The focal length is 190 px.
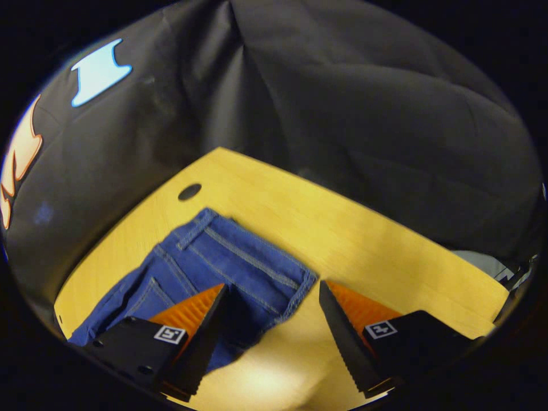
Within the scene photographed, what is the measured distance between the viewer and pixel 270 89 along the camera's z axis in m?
0.471

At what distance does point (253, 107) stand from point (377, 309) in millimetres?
603

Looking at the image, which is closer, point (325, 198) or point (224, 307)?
point (224, 307)

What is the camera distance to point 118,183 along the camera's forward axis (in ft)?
1.034

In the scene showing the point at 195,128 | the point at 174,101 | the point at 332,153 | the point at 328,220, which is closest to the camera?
the point at 328,220

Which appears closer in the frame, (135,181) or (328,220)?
(328,220)

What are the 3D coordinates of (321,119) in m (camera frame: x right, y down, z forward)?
(0.141, -0.296, 0.481)

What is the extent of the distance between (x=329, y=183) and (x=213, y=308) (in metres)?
0.590

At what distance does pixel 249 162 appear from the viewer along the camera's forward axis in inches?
15.20

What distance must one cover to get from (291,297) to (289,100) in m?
0.574

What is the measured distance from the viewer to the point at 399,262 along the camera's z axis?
0.507 ft

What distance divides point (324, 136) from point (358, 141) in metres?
0.111

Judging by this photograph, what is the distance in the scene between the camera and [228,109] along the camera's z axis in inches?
17.80

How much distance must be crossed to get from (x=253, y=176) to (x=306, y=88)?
36.4 centimetres

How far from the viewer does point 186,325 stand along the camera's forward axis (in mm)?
73

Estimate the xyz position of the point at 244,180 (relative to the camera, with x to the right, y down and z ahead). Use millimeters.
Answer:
(-56, -53, 338)

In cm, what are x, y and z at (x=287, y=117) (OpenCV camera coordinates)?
(4.6, -32.5, 53.3)

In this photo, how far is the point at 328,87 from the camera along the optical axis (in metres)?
0.394

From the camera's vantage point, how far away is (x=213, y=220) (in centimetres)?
23.8

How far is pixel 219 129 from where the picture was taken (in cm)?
47.4

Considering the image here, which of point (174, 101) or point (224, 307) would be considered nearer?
point (224, 307)

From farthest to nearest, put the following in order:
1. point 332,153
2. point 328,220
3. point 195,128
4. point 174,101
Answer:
point 332,153 > point 195,128 > point 174,101 > point 328,220

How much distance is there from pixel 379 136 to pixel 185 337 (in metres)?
0.547
